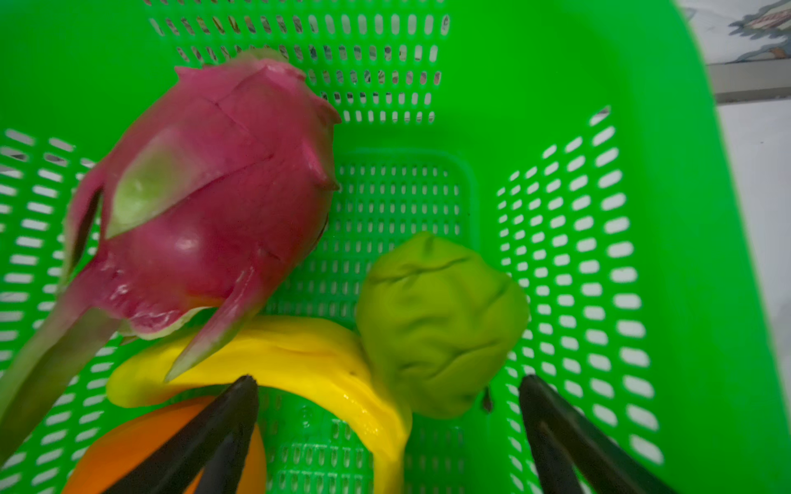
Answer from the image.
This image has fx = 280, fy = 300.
The z-distance from the camera to the banana at (278, 355) is 123 mm.
In this image, the dragon fruit at (214, 205) sits on the gripper's left.
The lateral shift required before the jaws line up with the banana at (278, 355) is 46 mm left.
